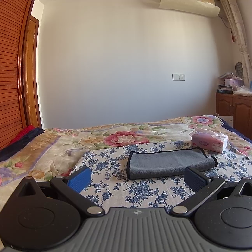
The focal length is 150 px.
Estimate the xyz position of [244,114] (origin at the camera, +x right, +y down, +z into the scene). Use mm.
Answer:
(1293, -153, 1185)

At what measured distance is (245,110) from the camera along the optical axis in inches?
45.57

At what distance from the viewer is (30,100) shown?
1.595 m

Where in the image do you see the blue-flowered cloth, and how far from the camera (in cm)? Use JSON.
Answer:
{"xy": [146, 191], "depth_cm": 35.2}

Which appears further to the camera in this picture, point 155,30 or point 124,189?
point 155,30

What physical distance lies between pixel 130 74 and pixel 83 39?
816mm

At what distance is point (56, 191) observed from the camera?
8.0 centimetres

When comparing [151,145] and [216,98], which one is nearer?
[151,145]

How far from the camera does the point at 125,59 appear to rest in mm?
1693

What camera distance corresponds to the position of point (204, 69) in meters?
1.685

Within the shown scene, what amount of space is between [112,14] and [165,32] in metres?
0.760

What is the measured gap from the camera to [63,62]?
5.551ft

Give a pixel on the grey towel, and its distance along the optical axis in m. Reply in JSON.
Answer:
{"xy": [168, 162], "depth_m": 0.477}

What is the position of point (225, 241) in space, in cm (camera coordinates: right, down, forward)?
(3.5, 4.2, 3.0)

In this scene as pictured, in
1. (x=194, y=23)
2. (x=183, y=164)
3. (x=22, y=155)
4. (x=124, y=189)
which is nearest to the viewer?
(x=124, y=189)

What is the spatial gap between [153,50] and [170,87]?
0.531 m

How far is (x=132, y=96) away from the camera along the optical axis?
181.1 cm

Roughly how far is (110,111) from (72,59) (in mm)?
892

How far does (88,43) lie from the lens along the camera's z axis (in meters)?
1.633
